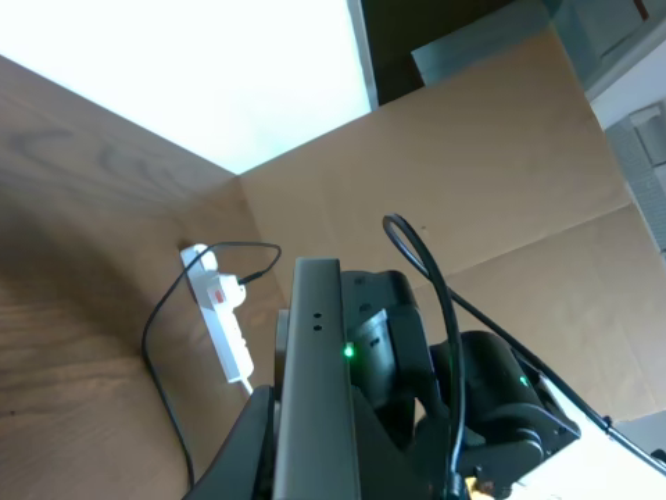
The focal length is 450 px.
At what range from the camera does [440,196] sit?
1019mm

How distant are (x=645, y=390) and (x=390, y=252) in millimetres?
598

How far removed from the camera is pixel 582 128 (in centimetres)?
96.8

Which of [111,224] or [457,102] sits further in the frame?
[457,102]

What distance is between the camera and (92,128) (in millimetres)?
556

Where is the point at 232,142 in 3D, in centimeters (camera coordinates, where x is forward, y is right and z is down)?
(90.6, -20.4, -21.7)

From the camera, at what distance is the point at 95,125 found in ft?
1.858

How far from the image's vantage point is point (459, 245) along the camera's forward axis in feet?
3.317

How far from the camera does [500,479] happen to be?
0.247 m

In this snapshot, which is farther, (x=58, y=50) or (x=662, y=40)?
(x=662, y=40)

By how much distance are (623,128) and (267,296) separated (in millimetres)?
3465

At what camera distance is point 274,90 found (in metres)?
0.771

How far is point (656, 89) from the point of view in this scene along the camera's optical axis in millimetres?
3067

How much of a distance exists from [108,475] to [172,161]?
525mm

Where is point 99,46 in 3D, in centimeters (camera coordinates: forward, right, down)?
(49.7, -26.3, -22.9)

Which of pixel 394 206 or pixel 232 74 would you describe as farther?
pixel 394 206

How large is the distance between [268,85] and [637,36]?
2743 mm
